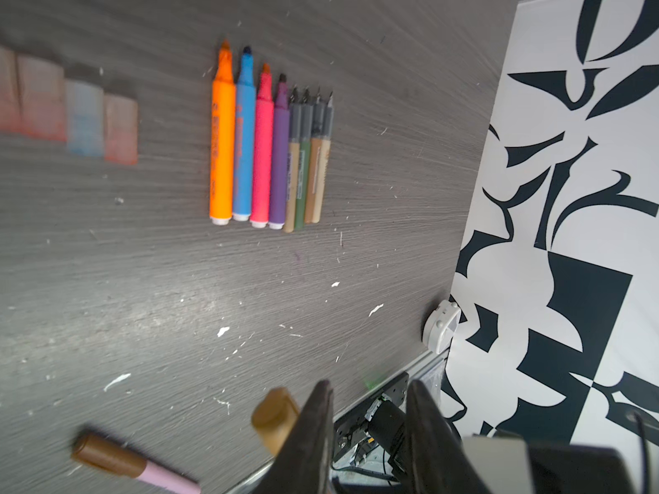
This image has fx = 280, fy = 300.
How far should you strafe to line up with the brown pen cap at <100, 453>? Round it.
Answer:
Left by 0.19 metres
gripper pushed 0.03 metres where it points... still short of the brown pen cap at <100, 453>? Answer yes or no.
Answer:
Yes
